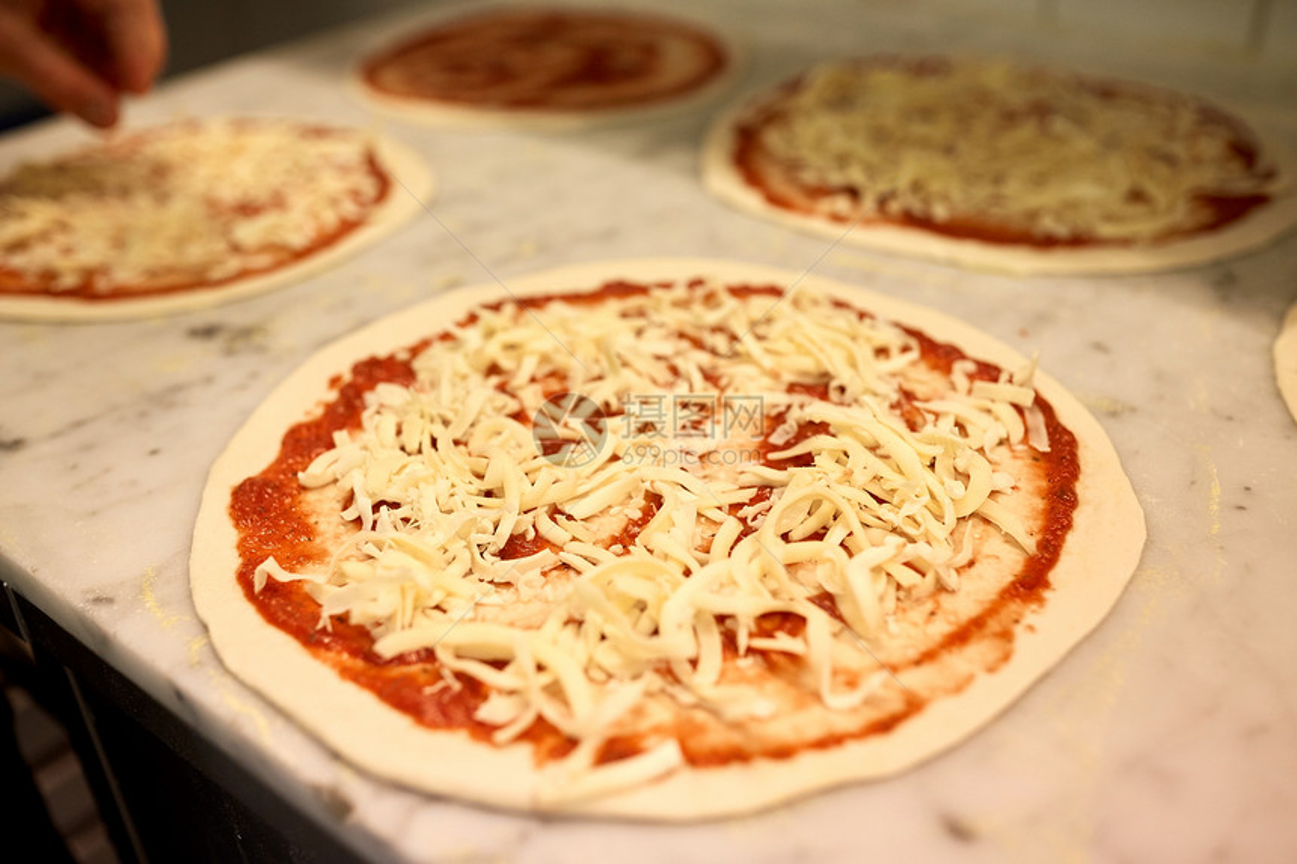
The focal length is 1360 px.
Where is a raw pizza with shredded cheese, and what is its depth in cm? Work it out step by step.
Position in the image: (659, 539)
Edges: (192, 561), (1142, 516)
Span in pixels = √((1142 − 192)² + (561 − 516)²) = 951 px
True span ≈ 31.0 cm
Depth = focal length × true span ÷ span in pixels = 1360 × 31.0 ÷ 951 = 44.3 cm
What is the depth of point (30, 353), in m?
0.586
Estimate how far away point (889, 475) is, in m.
0.451
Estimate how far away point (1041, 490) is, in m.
0.465
